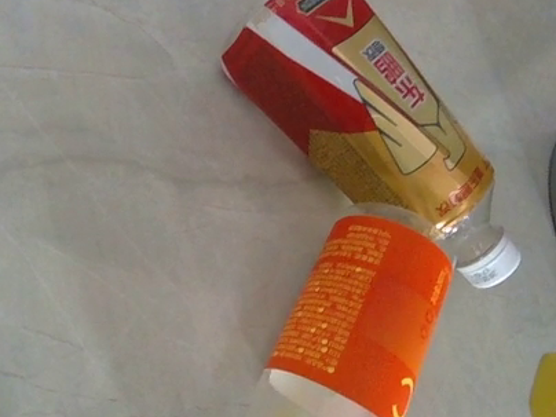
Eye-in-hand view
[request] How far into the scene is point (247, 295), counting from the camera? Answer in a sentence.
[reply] The depth of point (247, 295) is 25.4 centimetres.
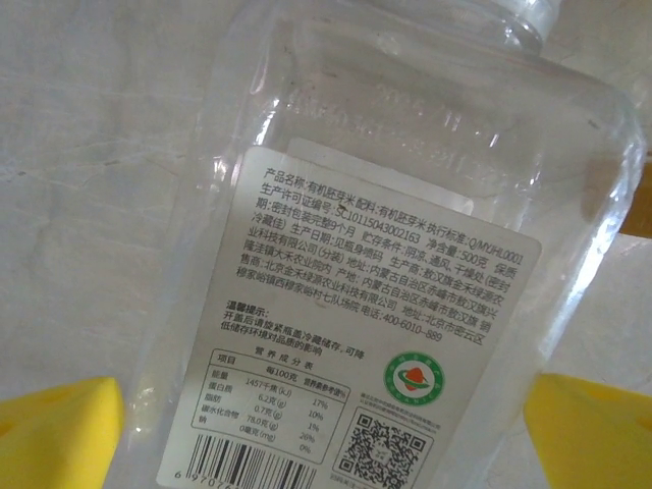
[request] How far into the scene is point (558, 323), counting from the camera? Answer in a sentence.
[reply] The depth of point (558, 323) is 13.3 centimetres.
